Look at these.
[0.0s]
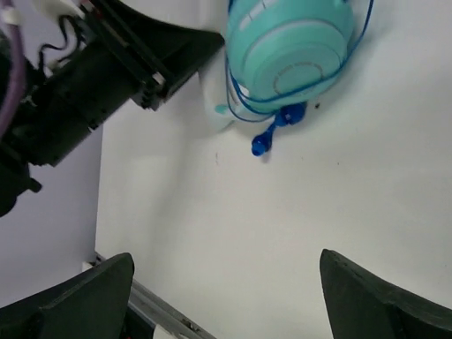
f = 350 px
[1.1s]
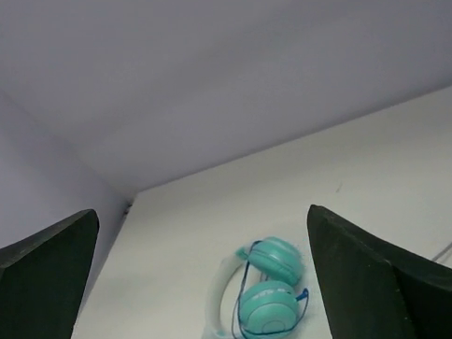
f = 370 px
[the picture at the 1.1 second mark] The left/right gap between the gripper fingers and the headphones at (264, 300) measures 75 millimetres to the right.
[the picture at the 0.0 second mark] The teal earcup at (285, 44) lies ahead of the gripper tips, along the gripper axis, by 138 millimetres.
